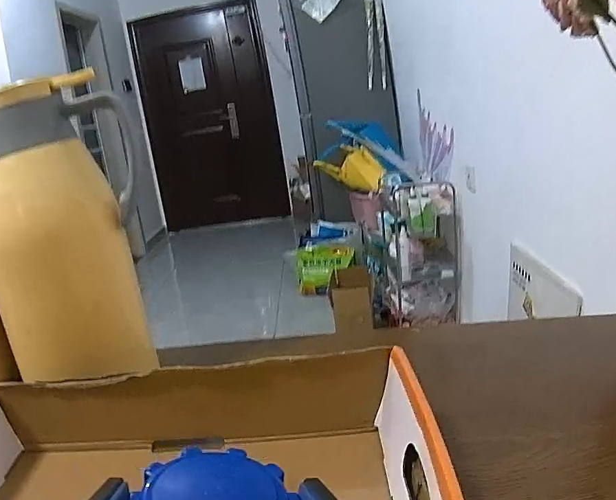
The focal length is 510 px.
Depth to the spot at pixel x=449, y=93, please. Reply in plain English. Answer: From the viewpoint of this photo, the spot at pixel x=449, y=93 is 1.85 metres away.
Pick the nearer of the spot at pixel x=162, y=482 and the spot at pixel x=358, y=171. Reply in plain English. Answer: Of the spot at pixel x=162, y=482 and the spot at pixel x=358, y=171, nearest the camera position is the spot at pixel x=162, y=482.
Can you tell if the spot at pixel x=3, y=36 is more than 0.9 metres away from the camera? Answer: yep
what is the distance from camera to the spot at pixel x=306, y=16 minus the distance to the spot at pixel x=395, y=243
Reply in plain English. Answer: The camera's distance to the spot at pixel x=306, y=16 is greater than its distance to the spot at pixel x=395, y=243 by 0.61 metres.
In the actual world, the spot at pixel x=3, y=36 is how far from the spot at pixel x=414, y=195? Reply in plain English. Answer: The spot at pixel x=3, y=36 and the spot at pixel x=414, y=195 are 2.21 metres apart.
